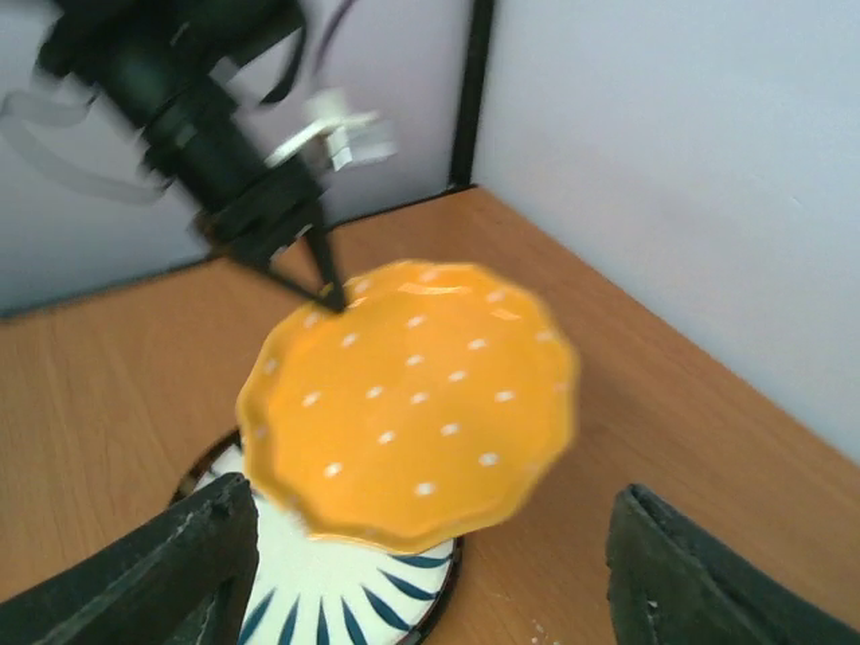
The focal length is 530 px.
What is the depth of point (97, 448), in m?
0.440
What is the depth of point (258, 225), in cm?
29.6
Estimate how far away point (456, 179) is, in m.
0.889
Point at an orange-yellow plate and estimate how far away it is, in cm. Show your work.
Location: (405, 417)
Endpoints: (246, 467), (570, 346)
Span in pixels = √((570 - 246)² + (467 - 346)²) = 346 px
Actual span ≈ 19.0 cm
Distance from the camera = focal length × actual span / span in pixels = 530 × 19.0 / 346 = 29.1 cm
